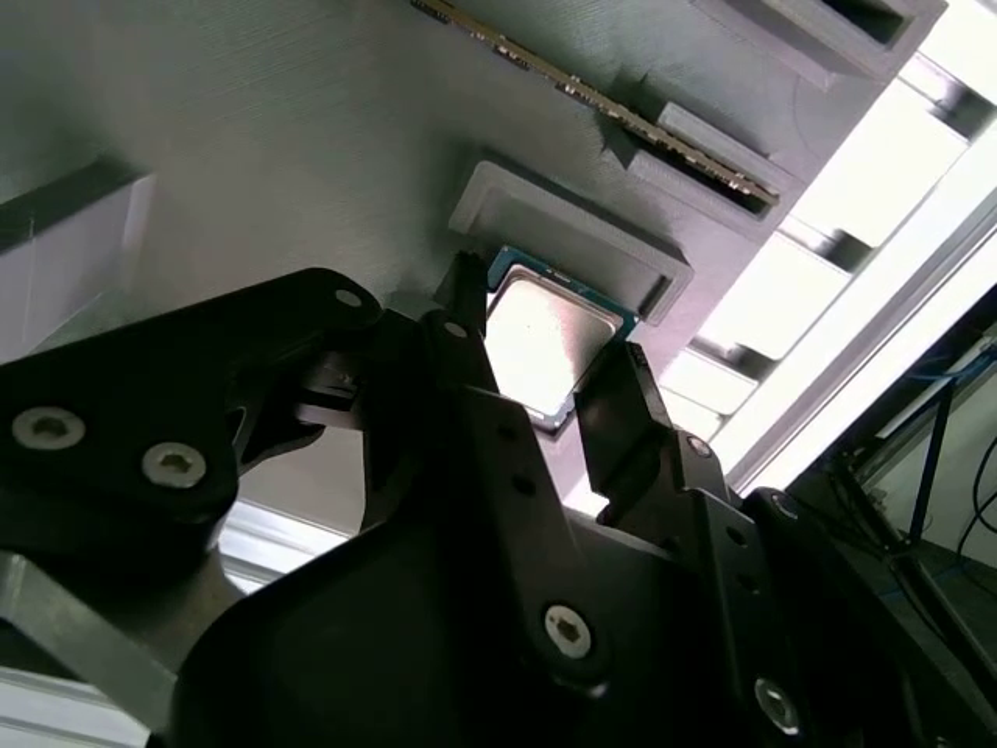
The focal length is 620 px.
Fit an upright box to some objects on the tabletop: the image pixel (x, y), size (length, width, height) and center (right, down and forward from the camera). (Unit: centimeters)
gray plastic holder: [637, 158], [3.5, 1.5, 3.1], [4.2, -4.7, 13.4] cm

